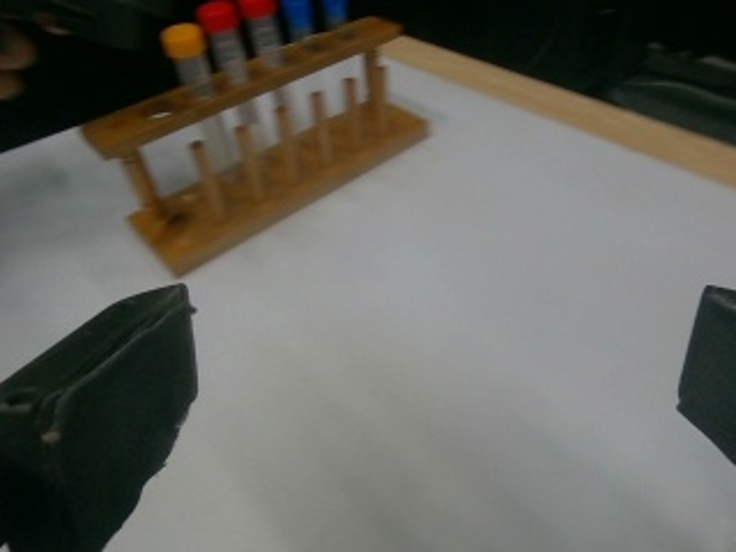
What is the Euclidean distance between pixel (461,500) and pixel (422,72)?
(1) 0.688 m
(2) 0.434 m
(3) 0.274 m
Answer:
2
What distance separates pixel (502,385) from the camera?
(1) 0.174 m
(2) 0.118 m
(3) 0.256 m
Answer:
3
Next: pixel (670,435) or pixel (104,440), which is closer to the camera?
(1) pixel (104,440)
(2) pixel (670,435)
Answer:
1
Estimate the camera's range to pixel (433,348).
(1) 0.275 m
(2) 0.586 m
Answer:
1
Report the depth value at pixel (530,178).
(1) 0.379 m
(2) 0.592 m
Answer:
1
